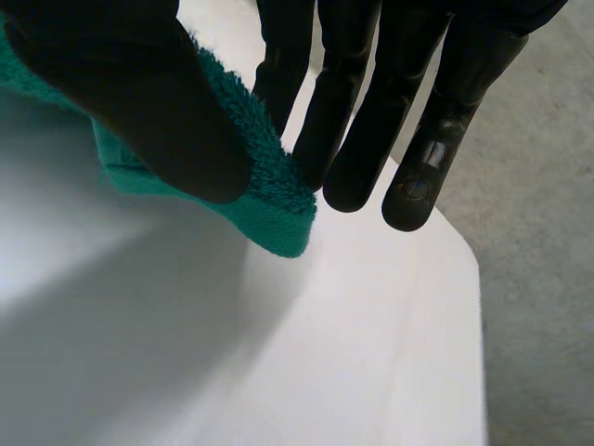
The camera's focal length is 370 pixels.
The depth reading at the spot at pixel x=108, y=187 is 8.7 inches.
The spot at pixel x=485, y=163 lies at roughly 24.0 inches from the camera.
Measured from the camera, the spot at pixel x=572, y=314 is 25.5 inches away.
